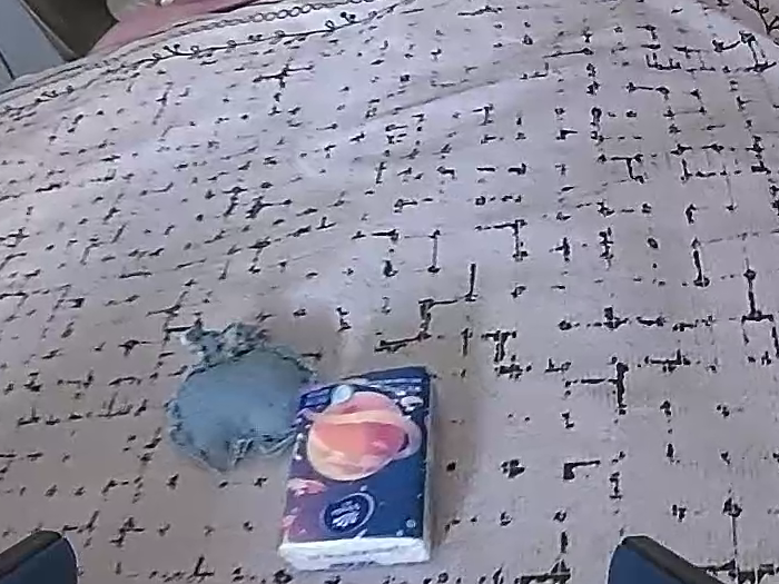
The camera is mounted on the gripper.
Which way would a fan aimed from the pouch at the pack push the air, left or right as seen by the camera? right
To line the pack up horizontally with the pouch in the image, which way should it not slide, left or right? right
